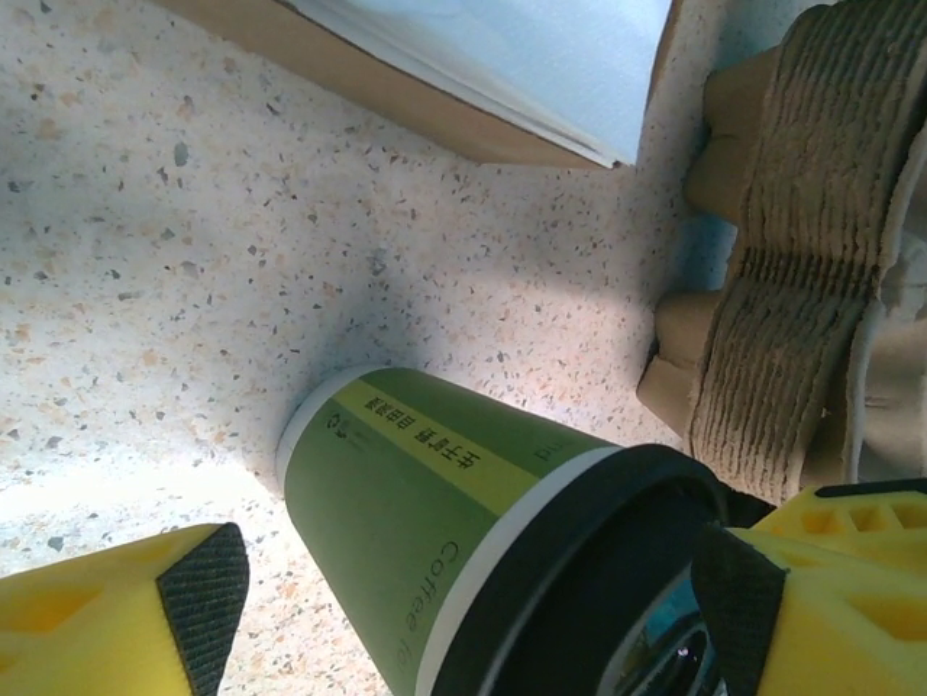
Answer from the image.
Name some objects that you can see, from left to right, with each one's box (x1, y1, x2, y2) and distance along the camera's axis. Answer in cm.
1. cardboard napkin box: [155, 0, 681, 168]; 11.5 cm
2. green paper coffee cup: [277, 368, 621, 696]; 12.2 cm

